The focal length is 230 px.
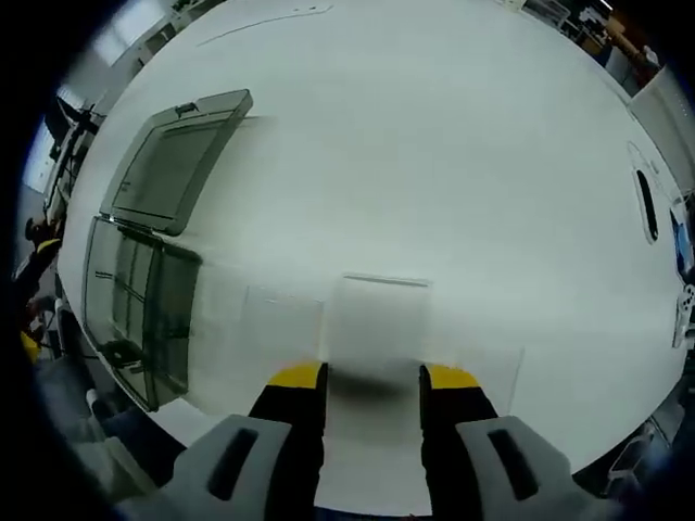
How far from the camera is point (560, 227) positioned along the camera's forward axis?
12.9 centimetres

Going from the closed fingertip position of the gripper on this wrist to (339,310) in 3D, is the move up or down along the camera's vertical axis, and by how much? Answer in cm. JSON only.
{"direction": "up", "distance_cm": 2.9}

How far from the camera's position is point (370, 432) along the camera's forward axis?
11.5 centimetres

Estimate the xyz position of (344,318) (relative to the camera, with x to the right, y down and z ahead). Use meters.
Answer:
(-0.012, 0.031, 0.125)

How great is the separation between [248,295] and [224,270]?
0.025 metres

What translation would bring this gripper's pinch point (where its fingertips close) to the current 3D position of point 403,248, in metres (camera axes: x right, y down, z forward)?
(0.010, -0.064, 0.002)

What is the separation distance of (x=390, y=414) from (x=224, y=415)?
0.121 m

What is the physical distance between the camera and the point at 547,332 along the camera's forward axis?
12.0 centimetres

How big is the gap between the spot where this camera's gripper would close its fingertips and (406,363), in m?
0.014

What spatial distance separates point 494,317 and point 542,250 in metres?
0.063

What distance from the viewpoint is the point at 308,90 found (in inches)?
5.84

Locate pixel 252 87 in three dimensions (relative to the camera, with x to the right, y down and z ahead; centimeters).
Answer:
(-11.1, -17.3, 15.3)

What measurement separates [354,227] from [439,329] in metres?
0.077

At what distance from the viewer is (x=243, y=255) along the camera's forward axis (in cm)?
13.1

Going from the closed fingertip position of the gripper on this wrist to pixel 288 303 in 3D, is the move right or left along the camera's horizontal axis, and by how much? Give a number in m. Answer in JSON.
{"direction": "left", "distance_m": 0.056}

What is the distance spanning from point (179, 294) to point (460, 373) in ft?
0.551

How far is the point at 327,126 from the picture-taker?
0.465ft

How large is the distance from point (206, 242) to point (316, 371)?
0.384ft

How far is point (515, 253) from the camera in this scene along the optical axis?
127 mm

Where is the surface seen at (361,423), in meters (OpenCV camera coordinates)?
(-0.003, 0.099, 0.116)

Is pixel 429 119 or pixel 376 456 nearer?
pixel 376 456

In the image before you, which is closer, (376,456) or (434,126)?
(376,456)

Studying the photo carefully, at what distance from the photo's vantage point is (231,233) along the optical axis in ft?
0.437

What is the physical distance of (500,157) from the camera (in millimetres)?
137
